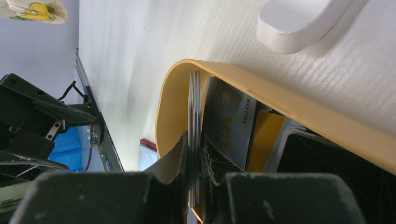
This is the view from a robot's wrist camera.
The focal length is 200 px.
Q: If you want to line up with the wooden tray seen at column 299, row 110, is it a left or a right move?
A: right
